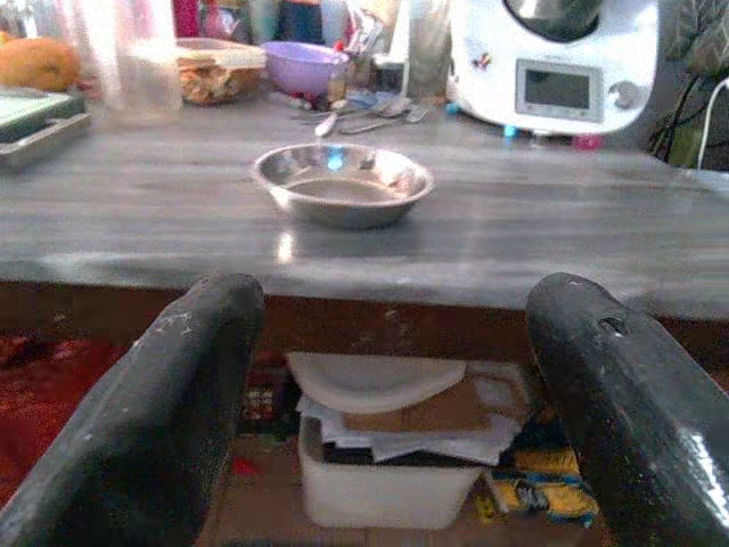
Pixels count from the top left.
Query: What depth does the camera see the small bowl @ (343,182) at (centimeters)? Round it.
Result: 40
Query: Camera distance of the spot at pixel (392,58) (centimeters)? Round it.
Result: 77
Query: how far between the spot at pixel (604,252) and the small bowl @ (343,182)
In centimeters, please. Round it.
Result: 22
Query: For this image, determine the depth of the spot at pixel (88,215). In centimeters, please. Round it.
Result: 33
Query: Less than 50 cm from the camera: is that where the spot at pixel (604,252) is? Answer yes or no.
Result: yes
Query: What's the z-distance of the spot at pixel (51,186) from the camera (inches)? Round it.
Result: 14
